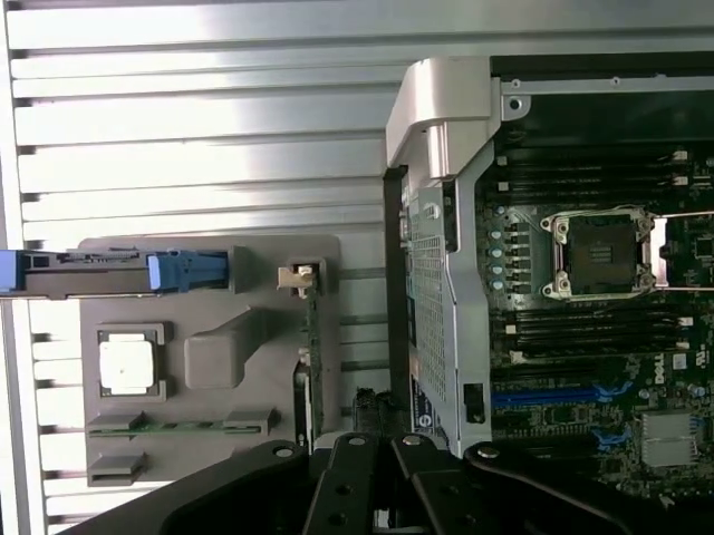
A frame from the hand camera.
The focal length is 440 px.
Q1. Give an estimate of the distance between the spot at (563, 157) and the blue caddy located at (184, 272).
A1. 31 centimetres

Q2. From where the camera is, is the spot at (563, 157) the more distant one compared to the blue caddy located at (184, 272)?
A2. yes

Q3. At what distance from the camera does the spot at (117, 163) appear?
A3. 37 centimetres

Q4. Tell me how far into the scene the spot at (170, 495) sits, measured from the camera.
A4. 8 centimetres

Q5. Give me the depth of the spot at (704, 395).
A5. 37 centimetres

Q6. The spot at (542, 406) is further than the spot at (105, 252) by how much?
A6. 15 centimetres

Q7. the spot at (349, 108) further than 28 centimetres from cam
A7. yes

Q8. Using depth, how far is the spot at (542, 406) from the spot at (170, 495)?
A8. 35 centimetres

